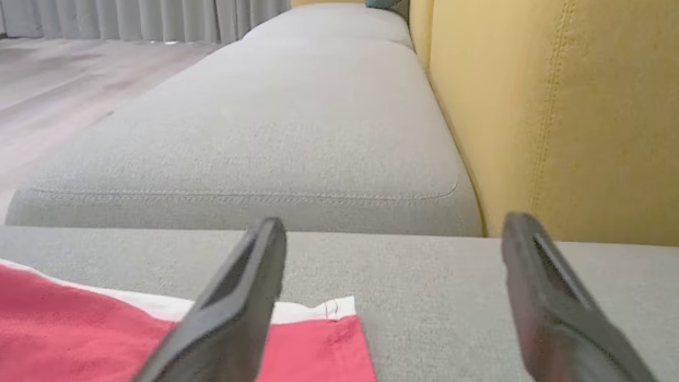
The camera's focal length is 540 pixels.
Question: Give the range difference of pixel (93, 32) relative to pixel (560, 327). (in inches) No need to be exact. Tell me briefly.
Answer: Compared with pixel (560, 327), pixel (93, 32) is farther from the lens by 150 inches.

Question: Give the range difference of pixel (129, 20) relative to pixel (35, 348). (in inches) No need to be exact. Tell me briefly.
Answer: Compared with pixel (35, 348), pixel (129, 20) is farther from the lens by 140 inches.

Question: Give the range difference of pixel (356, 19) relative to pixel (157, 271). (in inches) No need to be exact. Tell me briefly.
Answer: Compared with pixel (157, 271), pixel (356, 19) is farther from the lens by 66 inches.

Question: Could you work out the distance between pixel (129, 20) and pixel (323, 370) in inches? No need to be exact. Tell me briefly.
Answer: A string stretched from pixel (129, 20) to pixel (323, 370) would measure 159 inches.

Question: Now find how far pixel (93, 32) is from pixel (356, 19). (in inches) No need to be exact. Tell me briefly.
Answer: Taking depth into account, pixel (356, 19) and pixel (93, 32) are 101 inches apart.

